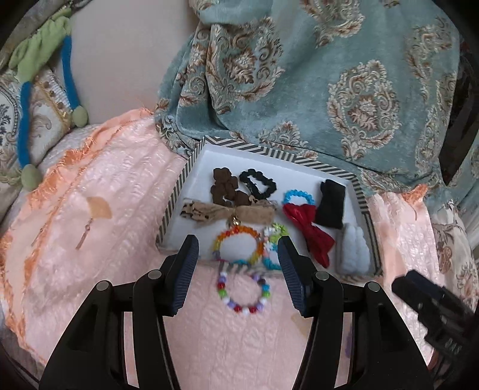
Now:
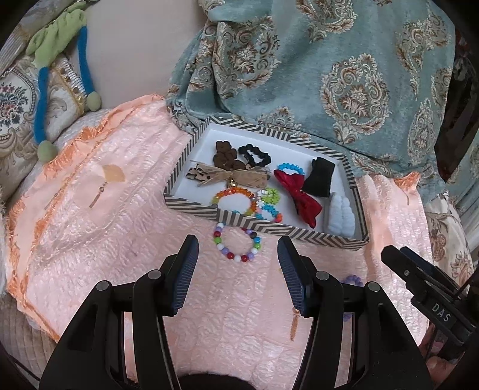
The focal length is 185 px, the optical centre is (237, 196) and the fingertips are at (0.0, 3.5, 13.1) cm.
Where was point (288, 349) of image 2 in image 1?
out of view
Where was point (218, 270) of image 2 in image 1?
[225, 324]
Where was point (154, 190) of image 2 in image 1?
[145, 234]
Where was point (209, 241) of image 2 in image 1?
[212, 293]
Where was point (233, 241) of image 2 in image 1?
[239, 291]
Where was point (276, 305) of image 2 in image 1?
[288, 353]
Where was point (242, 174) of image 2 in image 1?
[247, 211]
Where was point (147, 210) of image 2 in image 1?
[138, 260]
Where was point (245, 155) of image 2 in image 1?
[248, 184]
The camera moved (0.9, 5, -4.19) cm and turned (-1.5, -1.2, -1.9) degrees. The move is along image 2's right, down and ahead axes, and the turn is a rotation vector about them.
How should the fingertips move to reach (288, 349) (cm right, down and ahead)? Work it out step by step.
Same point in image 1: out of view, so can't triangulate
Estimated depth: about 16.5 cm
Right of the camera: about 6.4 cm
Down from the camera: about 18.9 cm
Offset = (right, down, depth) - fingertips = (6.4, 18.9, 16.5) - (0.0, 3.5, 13.1) = (6.4, 15.4, 3.4) cm
Is that point where the fingertips would close? no
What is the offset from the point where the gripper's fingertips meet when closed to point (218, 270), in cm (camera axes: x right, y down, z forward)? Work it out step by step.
Same point in image 1: (225, 324)
Lens distortion: too large to triangulate
Estimated depth: about 22.5 cm
Right of the camera: about -2.3 cm
Down from the camera: about 9.5 cm
Offset = (right, down, depth) - fingertips = (-2.3, 9.5, 22.5) - (0.0, 3.5, 13.1) = (-2.3, 6.0, 9.4) cm
Is that point where the fingertips would close? no
